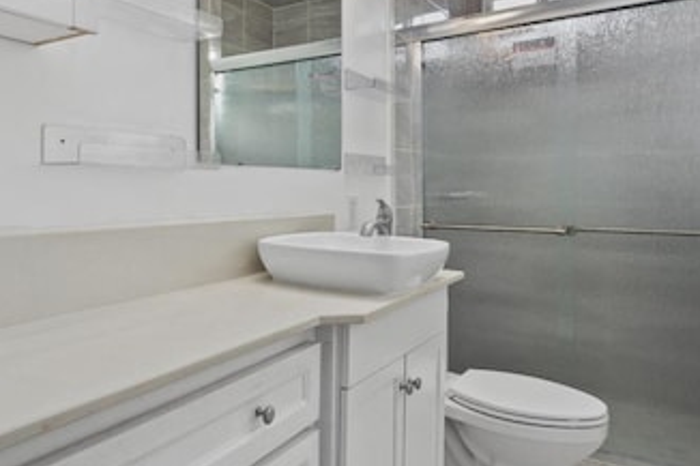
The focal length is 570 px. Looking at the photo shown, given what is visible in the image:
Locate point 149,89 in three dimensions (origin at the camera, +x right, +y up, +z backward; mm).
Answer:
(-472, 337, -1251)

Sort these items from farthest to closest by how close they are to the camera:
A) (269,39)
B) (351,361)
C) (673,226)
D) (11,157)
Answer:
(673,226) > (269,39) > (351,361) > (11,157)

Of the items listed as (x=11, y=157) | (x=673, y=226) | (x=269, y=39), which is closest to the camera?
(x=11, y=157)

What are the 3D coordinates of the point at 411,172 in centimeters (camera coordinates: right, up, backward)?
(25, 28, -270)

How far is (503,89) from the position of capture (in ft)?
8.69

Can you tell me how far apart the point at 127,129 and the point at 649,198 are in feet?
6.71

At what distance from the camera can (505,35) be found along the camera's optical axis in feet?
8.61

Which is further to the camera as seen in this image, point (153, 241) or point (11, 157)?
point (153, 241)

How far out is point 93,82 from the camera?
111 cm

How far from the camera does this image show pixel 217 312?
3.68 ft

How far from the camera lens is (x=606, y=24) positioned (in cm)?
247

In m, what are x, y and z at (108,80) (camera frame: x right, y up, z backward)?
(-0.52, 0.33, -1.14)

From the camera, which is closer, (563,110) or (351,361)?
(351,361)

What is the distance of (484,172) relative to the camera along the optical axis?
2.71 meters

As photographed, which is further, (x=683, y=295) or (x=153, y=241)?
(x=683, y=295)

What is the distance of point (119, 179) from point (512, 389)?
59.0 inches

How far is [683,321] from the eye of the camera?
246 cm

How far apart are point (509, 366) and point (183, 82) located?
1.99 metres

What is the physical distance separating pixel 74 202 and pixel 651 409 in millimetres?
2323

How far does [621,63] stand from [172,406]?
2.31 m

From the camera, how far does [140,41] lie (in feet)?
3.99

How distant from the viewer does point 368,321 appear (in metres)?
1.17

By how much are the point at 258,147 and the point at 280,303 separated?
1.87 feet
